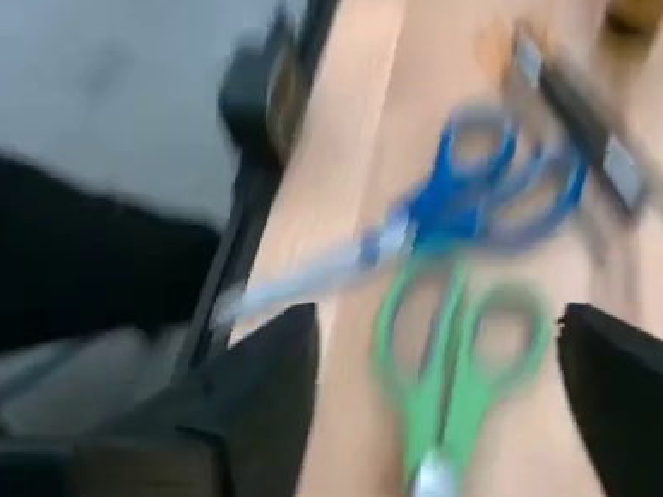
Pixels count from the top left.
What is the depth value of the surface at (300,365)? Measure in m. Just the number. 0.091
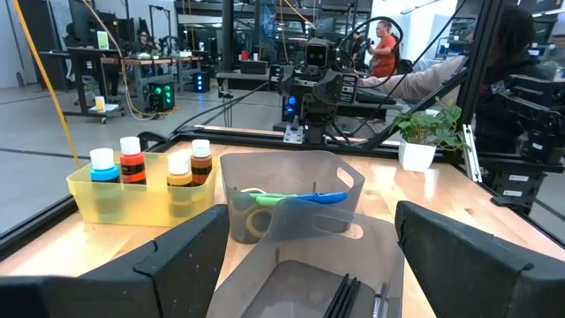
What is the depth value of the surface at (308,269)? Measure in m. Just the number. 0.345
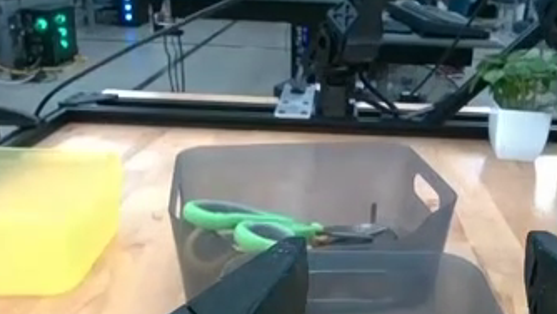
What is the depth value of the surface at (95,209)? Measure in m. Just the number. 0.434
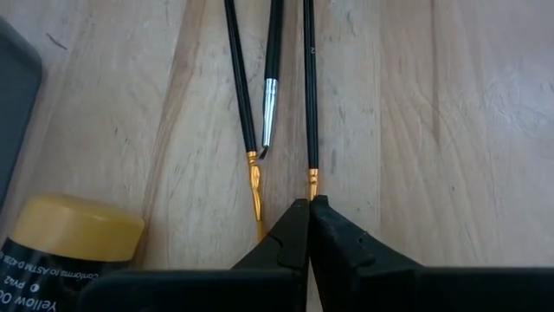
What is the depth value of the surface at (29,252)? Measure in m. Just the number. 0.074
